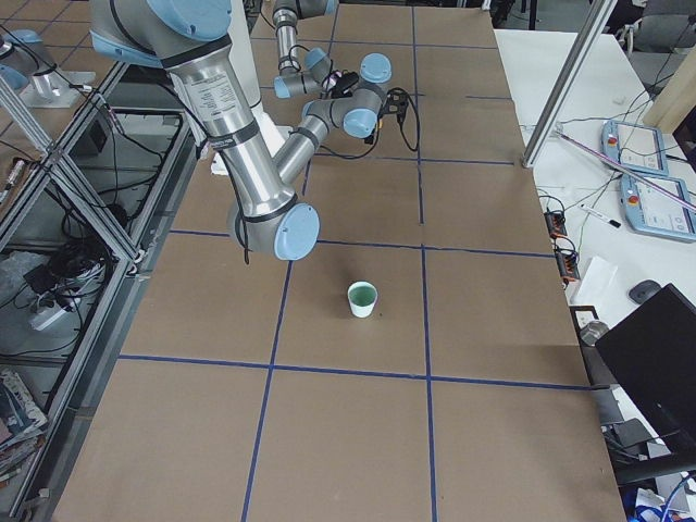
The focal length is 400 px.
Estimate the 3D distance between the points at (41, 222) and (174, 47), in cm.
218.4
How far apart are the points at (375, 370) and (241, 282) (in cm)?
45.8
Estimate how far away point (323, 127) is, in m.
1.038
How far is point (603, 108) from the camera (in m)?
1.811
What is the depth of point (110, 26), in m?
0.623
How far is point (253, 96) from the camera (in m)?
1.260
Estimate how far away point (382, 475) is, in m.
0.886
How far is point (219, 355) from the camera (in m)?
1.039
